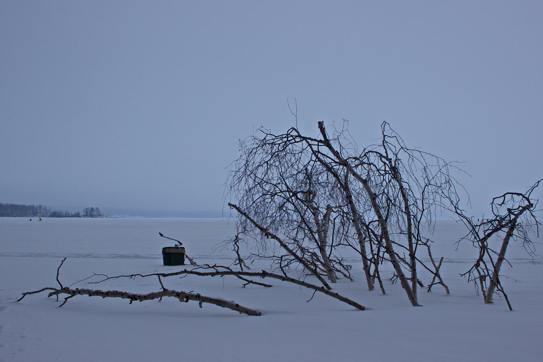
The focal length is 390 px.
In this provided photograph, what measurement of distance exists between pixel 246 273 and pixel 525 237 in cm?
346

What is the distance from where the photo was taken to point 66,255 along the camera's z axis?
1484 cm

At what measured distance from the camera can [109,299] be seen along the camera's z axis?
17.9 feet

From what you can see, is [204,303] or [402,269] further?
[402,269]

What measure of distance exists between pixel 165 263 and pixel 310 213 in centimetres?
655

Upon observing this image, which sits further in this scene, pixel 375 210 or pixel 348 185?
pixel 348 185

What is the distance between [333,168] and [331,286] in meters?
2.93

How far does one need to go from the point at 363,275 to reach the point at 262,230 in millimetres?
4306

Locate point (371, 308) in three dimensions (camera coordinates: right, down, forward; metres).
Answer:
(1.21, 1.54, 4.76)

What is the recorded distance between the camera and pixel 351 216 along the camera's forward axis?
6.06m

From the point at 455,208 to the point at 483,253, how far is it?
76 cm

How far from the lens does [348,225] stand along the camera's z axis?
5770mm

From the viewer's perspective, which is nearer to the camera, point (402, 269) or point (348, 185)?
point (348, 185)

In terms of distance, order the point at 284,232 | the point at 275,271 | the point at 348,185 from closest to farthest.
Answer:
1. the point at 348,185
2. the point at 284,232
3. the point at 275,271

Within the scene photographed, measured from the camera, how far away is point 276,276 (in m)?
4.60

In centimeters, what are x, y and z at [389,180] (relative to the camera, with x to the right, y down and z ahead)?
(142, -1, 475)

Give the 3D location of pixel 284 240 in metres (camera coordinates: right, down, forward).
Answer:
(0.23, 1.11, 7.28)

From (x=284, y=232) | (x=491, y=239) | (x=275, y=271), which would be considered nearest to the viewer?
(x=284, y=232)

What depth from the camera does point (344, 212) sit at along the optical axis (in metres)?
5.32

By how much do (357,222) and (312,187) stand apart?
3.14ft

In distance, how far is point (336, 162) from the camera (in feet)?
16.0

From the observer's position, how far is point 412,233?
4.81 metres

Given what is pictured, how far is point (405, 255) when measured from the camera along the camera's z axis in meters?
17.4
